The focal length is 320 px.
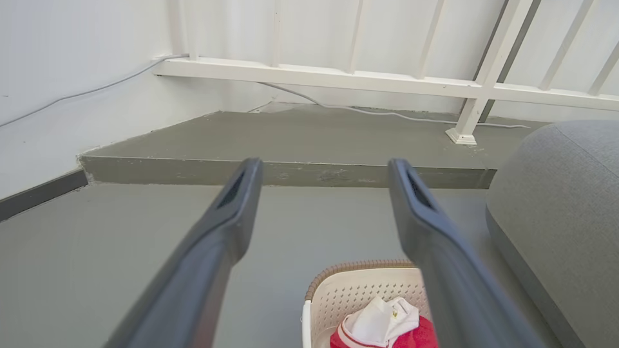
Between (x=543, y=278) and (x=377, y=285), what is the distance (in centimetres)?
28.7

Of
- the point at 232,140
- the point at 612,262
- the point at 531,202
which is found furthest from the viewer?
the point at 232,140

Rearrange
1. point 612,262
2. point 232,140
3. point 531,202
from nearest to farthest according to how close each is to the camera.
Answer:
1. point 612,262
2. point 531,202
3. point 232,140

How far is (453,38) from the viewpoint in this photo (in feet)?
2.985

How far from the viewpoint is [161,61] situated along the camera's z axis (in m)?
0.692

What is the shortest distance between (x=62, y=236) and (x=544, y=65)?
1.324 meters

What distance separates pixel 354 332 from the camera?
17.93 inches

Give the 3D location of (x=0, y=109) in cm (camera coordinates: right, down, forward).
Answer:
(-53.4, -11.1, 51.9)

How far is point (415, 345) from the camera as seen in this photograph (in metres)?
0.444

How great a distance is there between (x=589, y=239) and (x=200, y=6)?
85.7 cm

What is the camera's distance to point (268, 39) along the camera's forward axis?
900 mm

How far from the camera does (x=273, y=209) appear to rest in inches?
28.72

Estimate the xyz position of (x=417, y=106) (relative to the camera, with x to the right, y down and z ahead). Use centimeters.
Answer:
(36.6, -22.9, 104.8)

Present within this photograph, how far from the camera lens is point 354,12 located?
870mm

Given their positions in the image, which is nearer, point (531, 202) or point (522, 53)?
point (531, 202)

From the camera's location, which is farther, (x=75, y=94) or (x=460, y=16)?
(x=460, y=16)

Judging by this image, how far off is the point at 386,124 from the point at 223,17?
55.1 cm

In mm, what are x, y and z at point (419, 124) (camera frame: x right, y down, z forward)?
(349, -159, 992)

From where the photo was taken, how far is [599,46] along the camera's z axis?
83.7cm

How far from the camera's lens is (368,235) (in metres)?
0.701

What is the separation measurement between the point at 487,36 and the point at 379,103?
379mm

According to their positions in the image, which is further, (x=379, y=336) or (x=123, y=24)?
(x=123, y=24)

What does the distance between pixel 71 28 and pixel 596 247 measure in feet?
3.011
